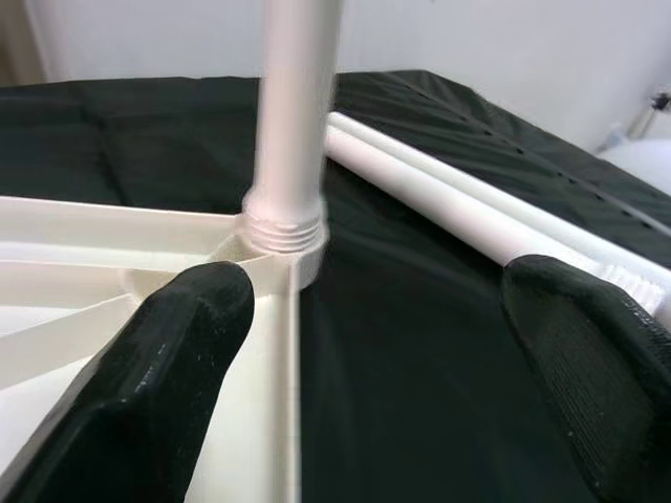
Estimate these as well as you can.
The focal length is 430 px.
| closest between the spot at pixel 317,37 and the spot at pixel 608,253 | the spot at pixel 317,37 |
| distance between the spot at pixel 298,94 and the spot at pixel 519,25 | 80 centimeters |
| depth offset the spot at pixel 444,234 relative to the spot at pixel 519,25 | -45 centimeters |
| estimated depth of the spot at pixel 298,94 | 21 centimeters |
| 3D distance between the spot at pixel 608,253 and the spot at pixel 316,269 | 22 centimeters |
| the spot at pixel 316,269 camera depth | 28 centimeters |
